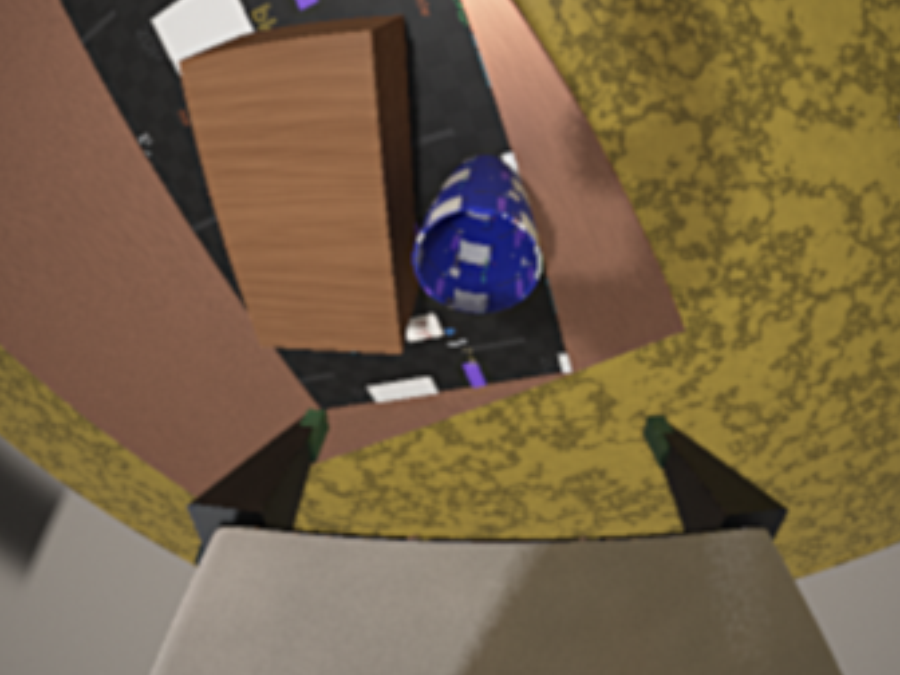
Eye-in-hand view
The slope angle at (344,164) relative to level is 0 deg.
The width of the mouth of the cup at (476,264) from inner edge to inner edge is 77 mm.
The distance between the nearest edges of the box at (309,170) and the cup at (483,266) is 21 mm.
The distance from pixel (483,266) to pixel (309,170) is 145 mm.
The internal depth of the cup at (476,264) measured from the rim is 114 mm.
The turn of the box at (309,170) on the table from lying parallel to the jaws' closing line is 89 deg.
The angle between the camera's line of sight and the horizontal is 47 deg.
